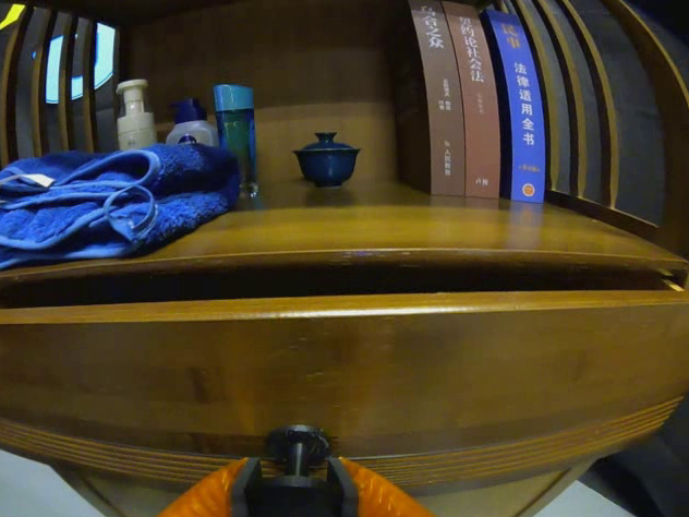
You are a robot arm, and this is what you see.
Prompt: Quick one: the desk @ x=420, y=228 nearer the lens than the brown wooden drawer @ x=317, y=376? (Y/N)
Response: N

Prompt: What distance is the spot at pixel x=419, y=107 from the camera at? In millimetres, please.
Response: 333 millimetres

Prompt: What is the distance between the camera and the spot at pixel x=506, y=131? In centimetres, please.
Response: 31.2 centimetres

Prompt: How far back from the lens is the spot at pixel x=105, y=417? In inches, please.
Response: 4.7 inches

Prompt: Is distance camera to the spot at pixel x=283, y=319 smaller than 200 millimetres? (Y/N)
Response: Y

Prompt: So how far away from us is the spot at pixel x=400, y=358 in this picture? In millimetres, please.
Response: 115 millimetres

